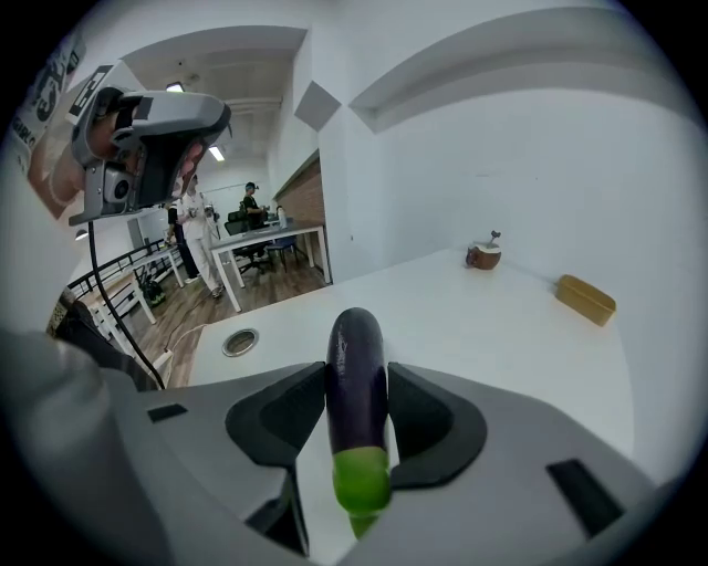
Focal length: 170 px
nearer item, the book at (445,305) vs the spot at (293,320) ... no book in view
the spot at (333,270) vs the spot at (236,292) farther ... the spot at (236,292)
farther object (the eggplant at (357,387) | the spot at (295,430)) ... the eggplant at (357,387)
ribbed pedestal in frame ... no
